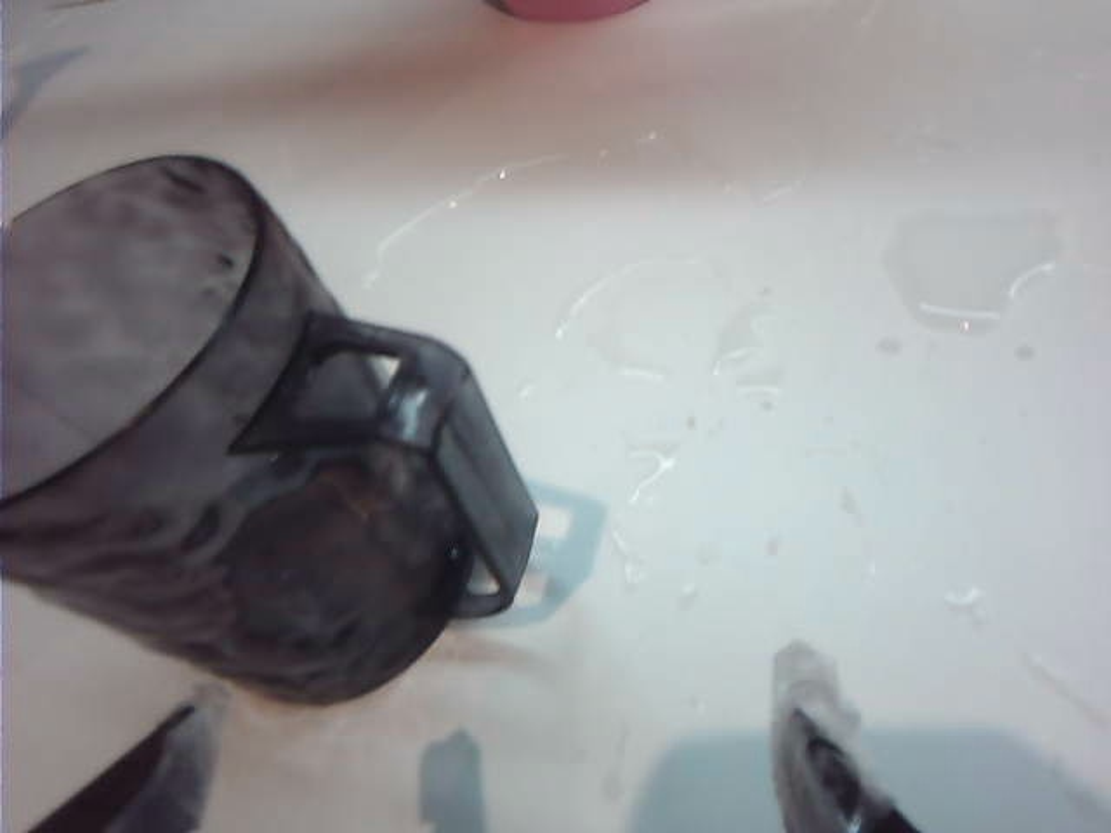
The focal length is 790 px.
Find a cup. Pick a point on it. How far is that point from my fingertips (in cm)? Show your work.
Where the fingertips would meet: pixel (491, 721), depth ≈ 9.6 cm
Cup: pixel (210, 471), depth ≈ 12.3 cm
Forward = object depth − fingertip depth = 12.3 − 9.6 = 2.7 cm
Right of the fingertips ≈ -4.6 cm
Down from the fingertips ≈ -2.8 cm
Straight-line distance = √(forward² + right² + down²) = √(2.7² + (-4.6)² + (-2.8)²) = 6.0 cm
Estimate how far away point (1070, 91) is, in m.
0.23
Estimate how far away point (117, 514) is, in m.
0.12
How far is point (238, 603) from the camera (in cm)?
14.7
